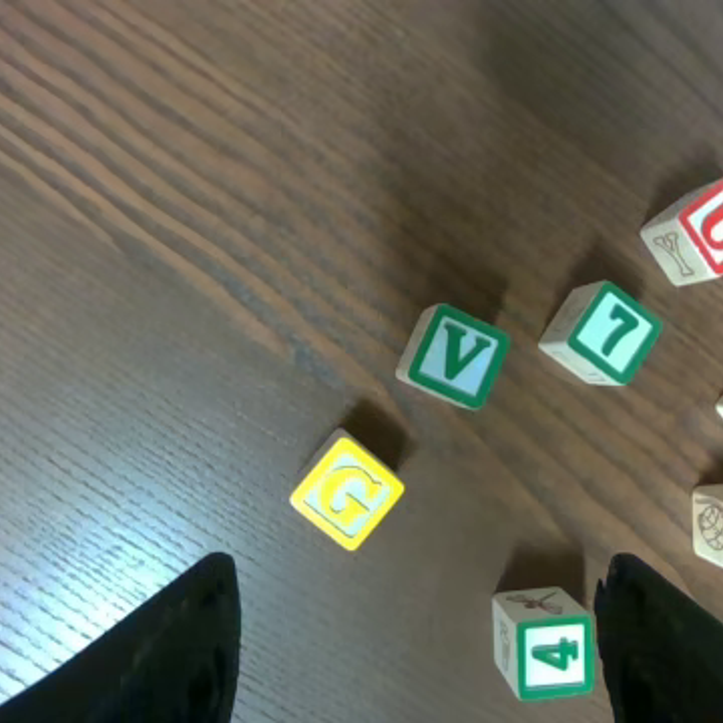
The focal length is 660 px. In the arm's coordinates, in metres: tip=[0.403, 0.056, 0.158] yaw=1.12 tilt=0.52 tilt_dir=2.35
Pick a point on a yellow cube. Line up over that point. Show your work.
Yellow cube: pixel (350, 491)
Where the gripper would land: (337, 470)
Offset right in the image ≈ 0.005 m
Offset up in the image ≈ -0.008 m
Image right, in the arm's axes = (cos(yaw), sin(yaw)) = (cos(1.12), sin(1.12)) = (0.436, 0.900)
Image up, in the arm's axes = (-sin(yaw), cos(yaw)) = (-0.900, 0.436)
Move = offset right × image right + offset up × image up = 0.005 × (0.436, 0.900) + (-0.008) × (-0.900, 0.436) = (0.009, 0.001) m
Target = tip + move = (0.403, 0.056) + (0.009, 0.001) = (0.412, 0.057) m
Length of the move = √(0.009² + 0.001²) = 0.009 m
Lined up already (within 0.02 m)? 0.009 < 0.02, so yes
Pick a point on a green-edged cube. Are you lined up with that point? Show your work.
Green-edged cube: pixel (603, 332)
Where the gripper would land: (337, 470)
Offset right in the image ≈ 0.099 m
Offset up in the image ≈ 0.051 m
Image right, in the arm's axes = (cos(yaw), sin(yaw)) = (cos(1.12), sin(1.12)) = (0.436, 0.900)
Image up, in the arm's axes = (-sin(yaw), cos(yaw)) = (-0.900, 0.436)
Move = offset right × image right + offset up × image up = 0.099 × (0.436, 0.900) + 0.051 × (-0.900, 0.436) = (-0.003, 0.111) m
Target = tip + move = (0.403, 0.056) + (-0.003, 0.111) = (0.400, 0.167) m
Length of the move = √((-0.003)² + 0.111²) = 0.111 m
Lined up (within 0.02 m)? 0.111 ≥ 0.02, so no
